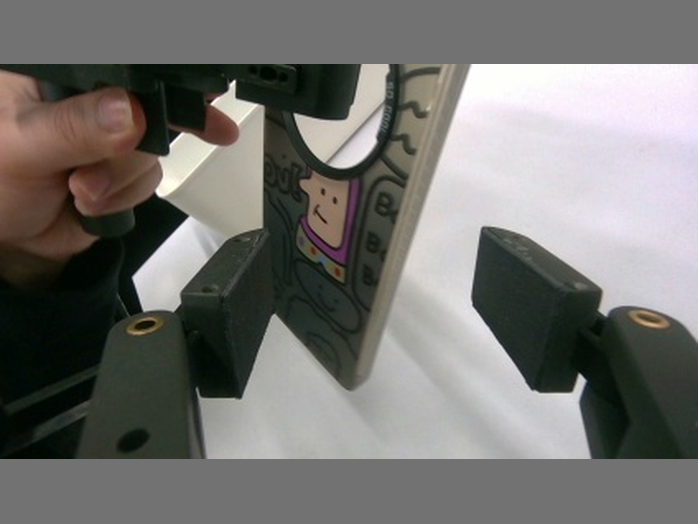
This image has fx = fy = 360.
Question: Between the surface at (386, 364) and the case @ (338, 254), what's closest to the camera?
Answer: The case @ (338, 254)

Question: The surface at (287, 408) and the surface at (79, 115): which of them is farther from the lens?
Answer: The surface at (287, 408)

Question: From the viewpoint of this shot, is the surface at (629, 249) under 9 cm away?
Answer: No

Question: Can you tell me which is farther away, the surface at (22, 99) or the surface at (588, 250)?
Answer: The surface at (588, 250)

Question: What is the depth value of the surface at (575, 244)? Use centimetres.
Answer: 20.5 cm

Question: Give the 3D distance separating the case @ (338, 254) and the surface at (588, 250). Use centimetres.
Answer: 14.8 cm

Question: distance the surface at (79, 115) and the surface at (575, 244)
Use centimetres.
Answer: 24.4 cm

